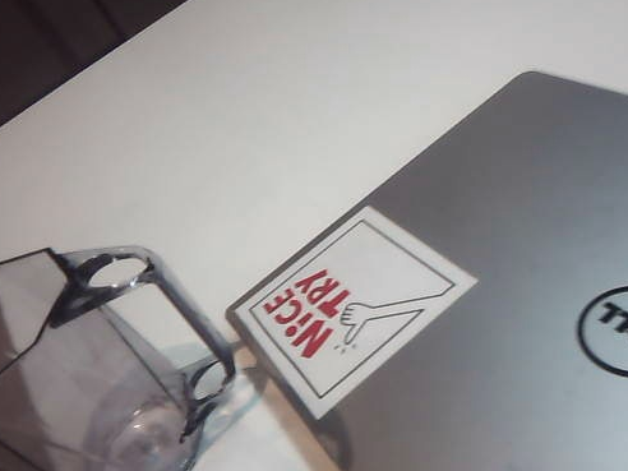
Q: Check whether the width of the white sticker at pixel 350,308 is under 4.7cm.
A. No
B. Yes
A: A.
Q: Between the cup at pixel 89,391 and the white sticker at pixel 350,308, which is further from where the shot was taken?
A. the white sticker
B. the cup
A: A.
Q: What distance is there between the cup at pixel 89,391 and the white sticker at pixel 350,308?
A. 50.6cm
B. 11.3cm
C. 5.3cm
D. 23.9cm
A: B.
